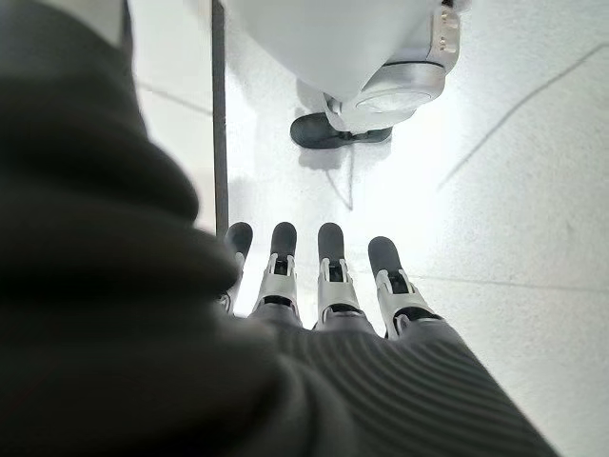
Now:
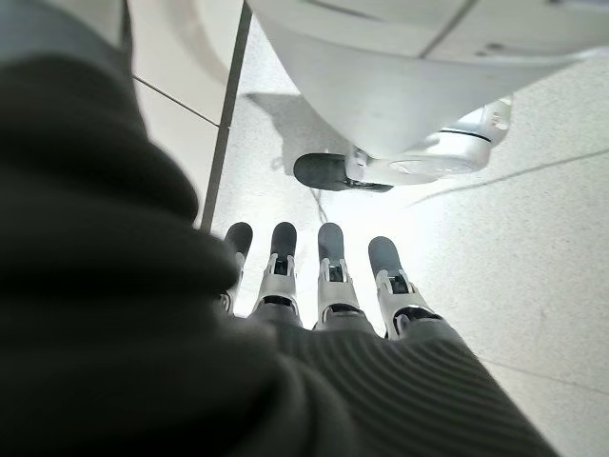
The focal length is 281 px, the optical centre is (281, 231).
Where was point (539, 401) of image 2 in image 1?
[582, 315]
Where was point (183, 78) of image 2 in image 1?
[170, 76]
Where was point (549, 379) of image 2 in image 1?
[589, 291]
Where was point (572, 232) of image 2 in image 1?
[584, 138]
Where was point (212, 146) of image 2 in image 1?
[212, 135]
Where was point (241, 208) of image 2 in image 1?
[252, 189]
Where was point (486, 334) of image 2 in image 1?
[514, 259]
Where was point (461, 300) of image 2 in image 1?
[482, 230]
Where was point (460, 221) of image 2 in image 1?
[465, 152]
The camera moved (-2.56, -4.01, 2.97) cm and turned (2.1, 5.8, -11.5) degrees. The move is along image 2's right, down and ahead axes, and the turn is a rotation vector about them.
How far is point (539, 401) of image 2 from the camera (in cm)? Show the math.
In image 1: (582, 315)
Lens distortion: too large to triangulate
Estimated depth ~ 48.6 cm
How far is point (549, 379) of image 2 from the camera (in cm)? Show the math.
In image 1: (589, 291)
Lens distortion: too large to triangulate
Estimated depth ~ 48.1 cm
